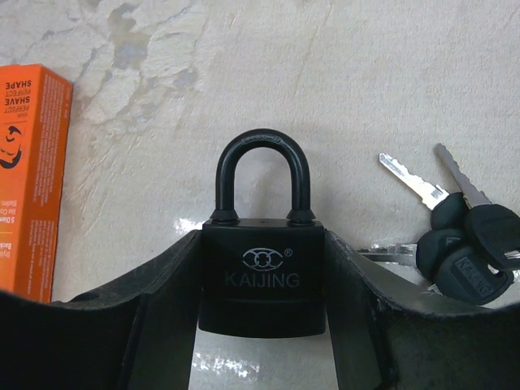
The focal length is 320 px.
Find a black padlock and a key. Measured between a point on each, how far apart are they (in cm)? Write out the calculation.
Black padlock: pixel (262, 292), depth ≈ 13.0 cm
Key: pixel (448, 207), depth ≈ 14.5 cm
Gap across the image ≈ 9.2 cm
Depth gap = 14.5 - 13.0 = 1.5 cm
Straight-line distance = √(gap across the image² + depth gap²) = √(9.2² + 1.5²) = 9.3 cm
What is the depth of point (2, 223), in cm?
17.7
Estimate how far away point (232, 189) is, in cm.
14.3
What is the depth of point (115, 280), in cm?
8.9
